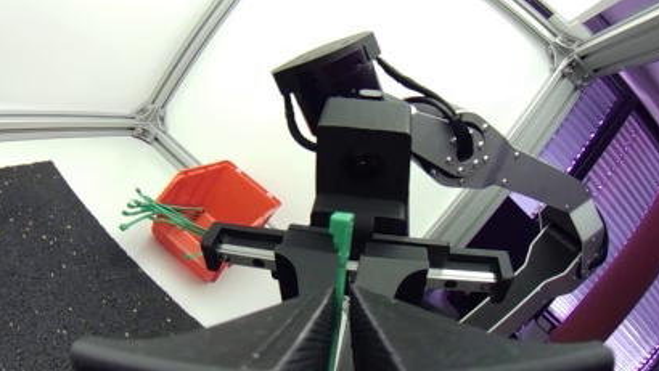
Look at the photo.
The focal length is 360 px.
<question>What's the camera depth reading for pixel 613,97? A rough figure will do. Use a full sentence.</question>
<answer>Pixel 613,97 is at a depth of 2109 mm.</answer>
<question>Please report the distance between the lens and pixel 103,93. A rough figure will do. Use a full sentence.</question>
<answer>Pixel 103,93 lies at roughly 661 mm from the camera.</answer>
<question>Determine whether pixel 458,180 is positioned farther from the camera than pixel 577,150.</question>
<answer>No.</answer>
<question>What distance is pixel 57,336 from the camera at? A rough figure will do. Use a full sentence.</question>
<answer>From where the picture was taken, pixel 57,336 is about 269 mm away.</answer>
<question>Let me know the depth of pixel 241,97. A rough figure will do. Use a full sentence.</question>
<answer>Pixel 241,97 is at a depth of 810 mm.</answer>
<question>How far off is pixel 389,260 from whoever took this picture? A rough figure will do. Use a full sentence.</question>
<answer>Looking through the camera, pixel 389,260 is about 154 mm away.</answer>
